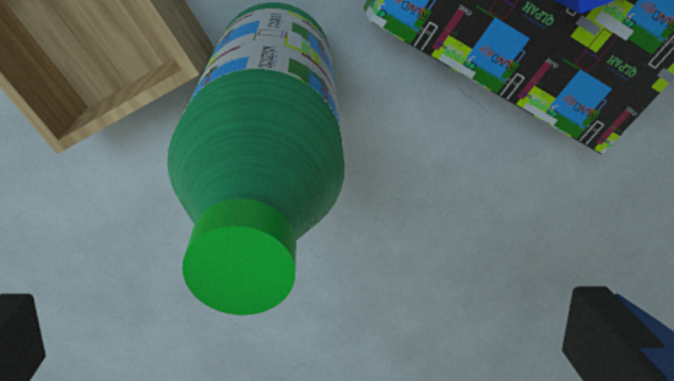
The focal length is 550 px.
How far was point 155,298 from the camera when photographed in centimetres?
38.5

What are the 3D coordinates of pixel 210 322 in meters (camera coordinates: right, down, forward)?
(-0.094, 0.097, 0.400)

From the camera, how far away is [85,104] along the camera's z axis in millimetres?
303

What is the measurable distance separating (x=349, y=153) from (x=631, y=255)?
8.11 inches

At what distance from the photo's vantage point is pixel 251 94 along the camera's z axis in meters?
0.173

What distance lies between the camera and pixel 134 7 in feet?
0.914

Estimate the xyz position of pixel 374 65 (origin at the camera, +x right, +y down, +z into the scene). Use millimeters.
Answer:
(20, -70, 305)

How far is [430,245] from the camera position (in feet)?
1.220

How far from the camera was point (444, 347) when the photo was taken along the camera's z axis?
0.422m

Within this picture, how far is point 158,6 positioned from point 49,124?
0.280ft

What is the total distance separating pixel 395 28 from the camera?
26.3 centimetres

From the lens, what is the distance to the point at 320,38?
10.58 inches
